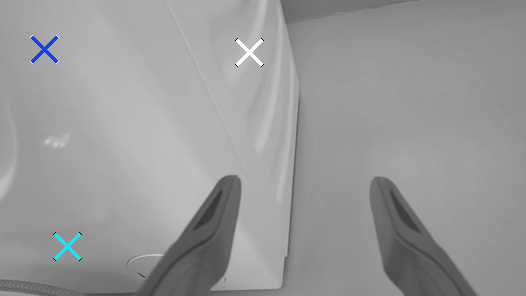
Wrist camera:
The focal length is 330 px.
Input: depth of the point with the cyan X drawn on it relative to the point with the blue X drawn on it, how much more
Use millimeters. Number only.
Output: 159
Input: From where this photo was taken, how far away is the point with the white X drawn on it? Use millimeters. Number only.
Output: 340
